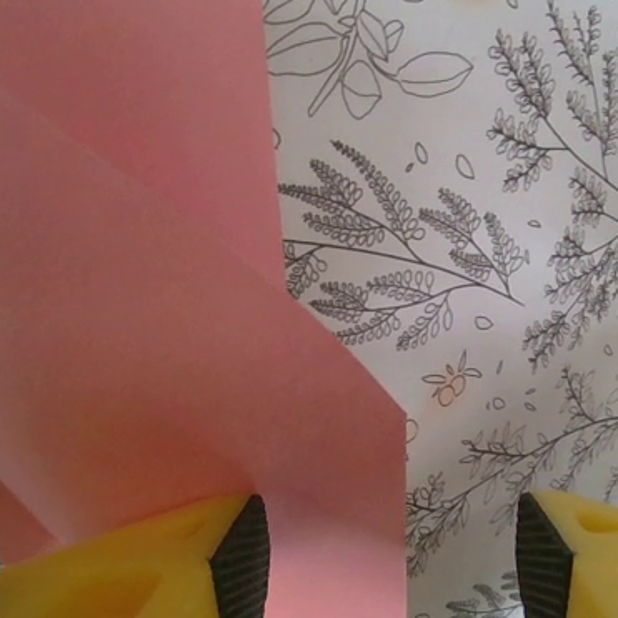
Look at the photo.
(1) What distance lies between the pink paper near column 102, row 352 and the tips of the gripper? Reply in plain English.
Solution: 4.7 cm, roughly.
